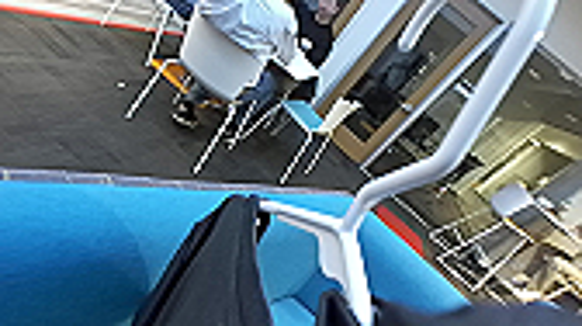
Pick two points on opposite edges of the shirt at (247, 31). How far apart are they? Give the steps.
Actual span ≈ 35.7 cm
Edge pixels: (219, 31), (296, 31)
Span in pixels = 296 - 219 = 77 px
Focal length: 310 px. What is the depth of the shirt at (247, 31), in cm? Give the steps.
Depth = focal length * actual span / span in pixels = 310 * 35.7 / 77 = 143.7 cm
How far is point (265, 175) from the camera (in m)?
2.270
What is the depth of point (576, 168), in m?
3.023
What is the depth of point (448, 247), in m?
3.298
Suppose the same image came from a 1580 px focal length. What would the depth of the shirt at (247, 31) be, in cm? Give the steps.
Depth = focal length * actual span / span in pixels = 1580 * 35.7 / 77 = 732.5 cm
